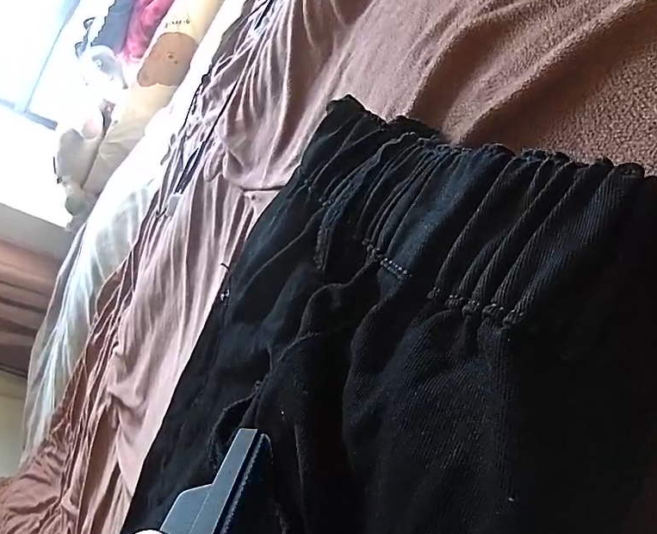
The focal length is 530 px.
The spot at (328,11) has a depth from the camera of 44.9 cm.
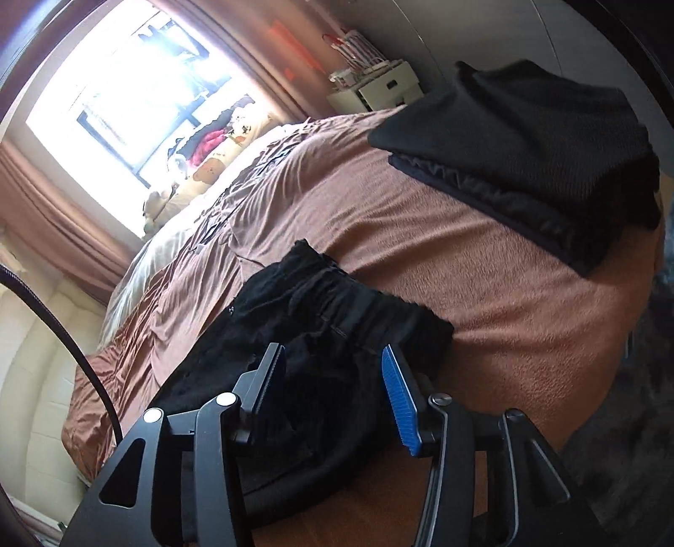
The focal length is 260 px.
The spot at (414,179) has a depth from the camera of 30.5 cm.
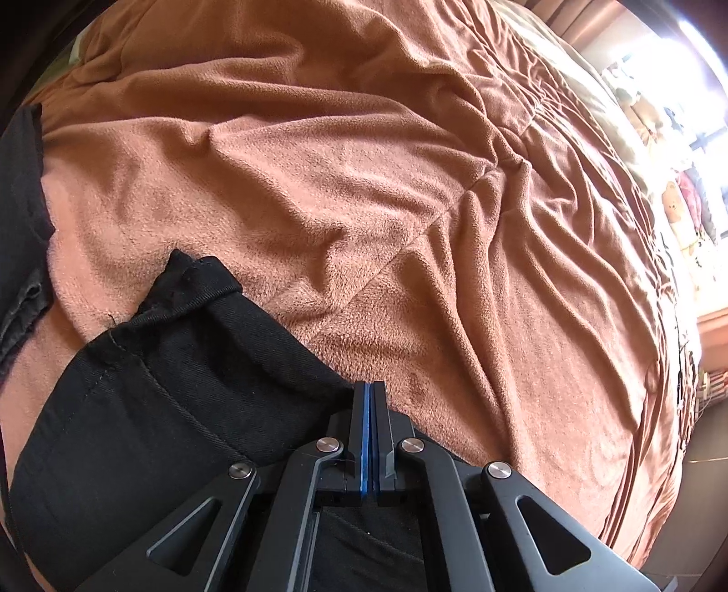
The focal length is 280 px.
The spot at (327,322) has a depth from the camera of 12.5 cm.
